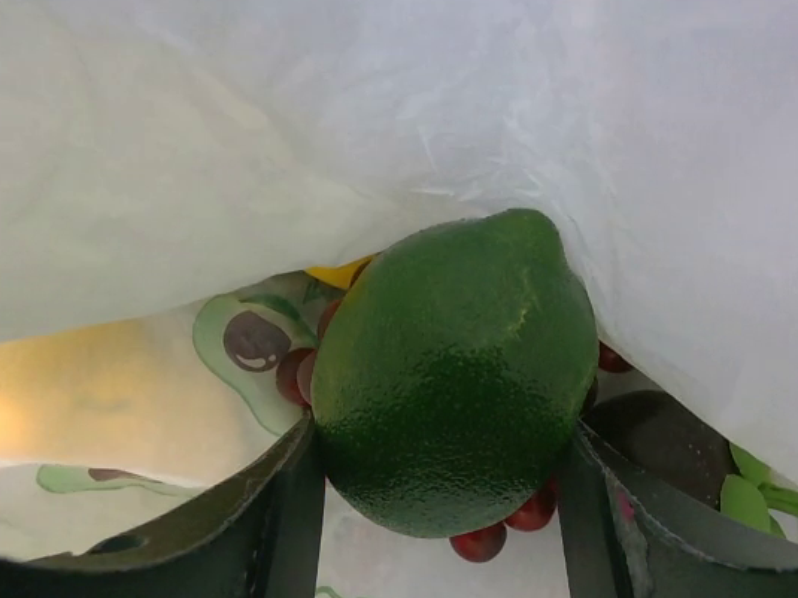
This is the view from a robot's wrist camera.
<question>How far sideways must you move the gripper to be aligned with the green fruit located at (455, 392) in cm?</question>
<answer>Looks like 0.2cm right.</answer>
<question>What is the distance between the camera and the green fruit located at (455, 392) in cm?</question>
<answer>Its depth is about 8.6cm.</answer>
